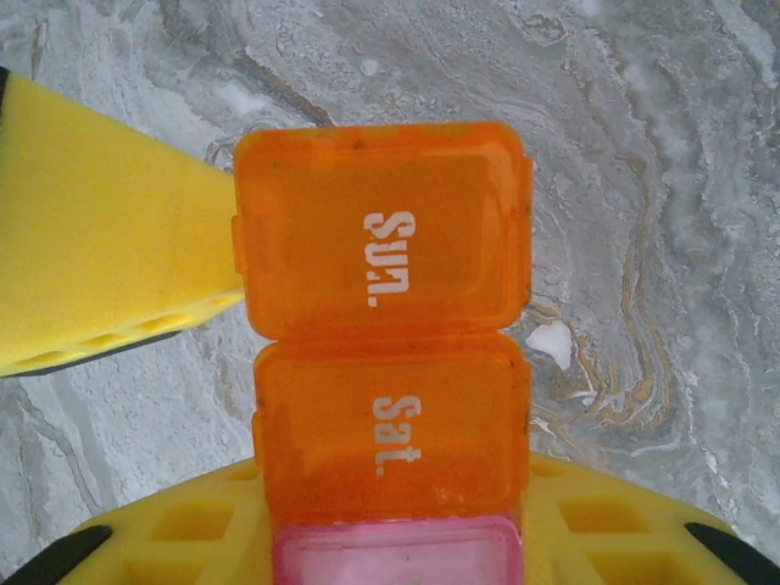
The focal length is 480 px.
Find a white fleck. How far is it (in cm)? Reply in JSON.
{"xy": [551, 340], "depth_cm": 21.7}
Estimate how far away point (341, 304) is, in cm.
6.5
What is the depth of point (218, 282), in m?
0.087
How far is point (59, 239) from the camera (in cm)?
7.3
